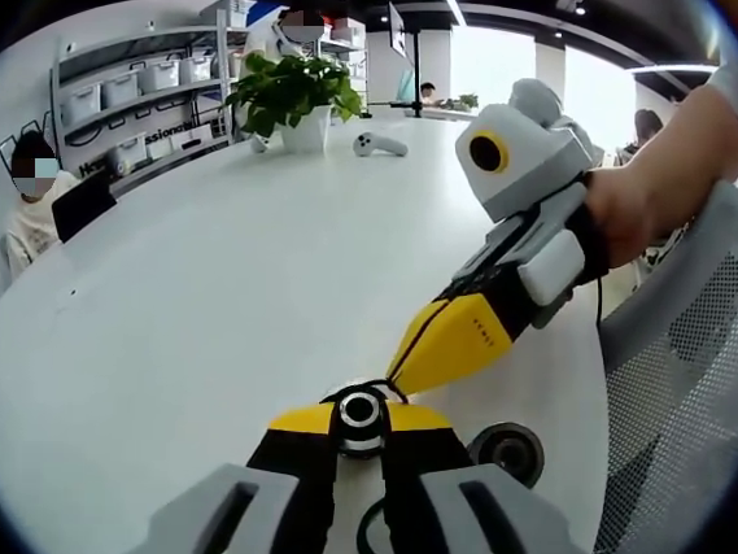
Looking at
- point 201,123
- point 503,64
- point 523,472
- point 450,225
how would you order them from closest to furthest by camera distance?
point 523,472, point 450,225, point 201,123, point 503,64

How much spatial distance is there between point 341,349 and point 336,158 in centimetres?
52.9

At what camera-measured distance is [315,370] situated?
16.3cm

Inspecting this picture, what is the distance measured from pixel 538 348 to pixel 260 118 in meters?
0.74

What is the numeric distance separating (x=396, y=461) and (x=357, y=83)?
4.58m

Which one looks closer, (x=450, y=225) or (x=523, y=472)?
(x=523, y=472)

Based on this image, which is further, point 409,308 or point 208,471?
point 409,308

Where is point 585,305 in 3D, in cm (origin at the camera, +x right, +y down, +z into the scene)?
(20.1, 2.6, 19.6)

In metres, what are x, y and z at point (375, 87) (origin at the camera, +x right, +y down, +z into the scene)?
(0.115, -3.574, 4.301)

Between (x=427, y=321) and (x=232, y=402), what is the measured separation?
0.12 m

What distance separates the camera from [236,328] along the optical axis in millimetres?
190

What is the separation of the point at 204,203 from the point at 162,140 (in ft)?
6.71

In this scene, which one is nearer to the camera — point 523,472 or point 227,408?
point 523,472

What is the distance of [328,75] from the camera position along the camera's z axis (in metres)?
0.56

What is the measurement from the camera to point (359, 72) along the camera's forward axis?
3413 mm

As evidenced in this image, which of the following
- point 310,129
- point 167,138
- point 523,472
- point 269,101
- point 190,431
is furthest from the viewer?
point 167,138

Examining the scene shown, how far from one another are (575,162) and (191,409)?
271mm

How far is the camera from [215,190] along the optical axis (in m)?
0.48

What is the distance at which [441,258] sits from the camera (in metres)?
0.26

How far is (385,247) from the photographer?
0.28 m

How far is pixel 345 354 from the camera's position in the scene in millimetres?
172

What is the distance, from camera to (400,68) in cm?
394.9

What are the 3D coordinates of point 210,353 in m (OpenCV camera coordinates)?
(-0.115, 0.055, 0.170)
